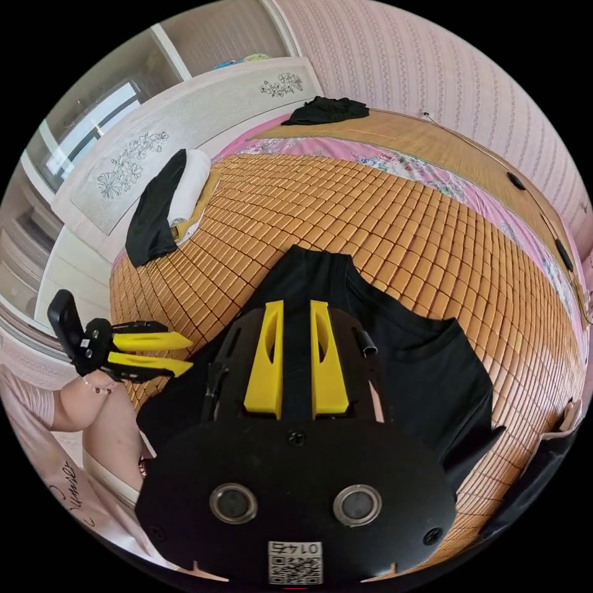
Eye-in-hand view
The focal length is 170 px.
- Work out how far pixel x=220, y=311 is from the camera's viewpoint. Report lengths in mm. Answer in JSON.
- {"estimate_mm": 310}
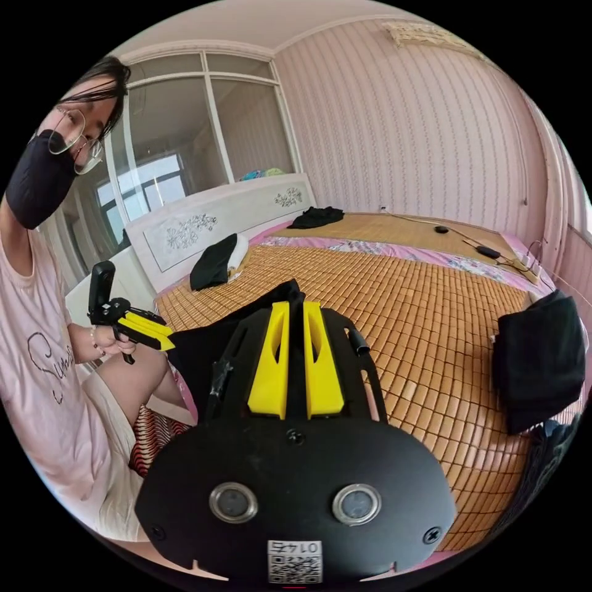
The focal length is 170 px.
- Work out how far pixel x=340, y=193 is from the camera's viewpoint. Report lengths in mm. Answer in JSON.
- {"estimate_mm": 1841}
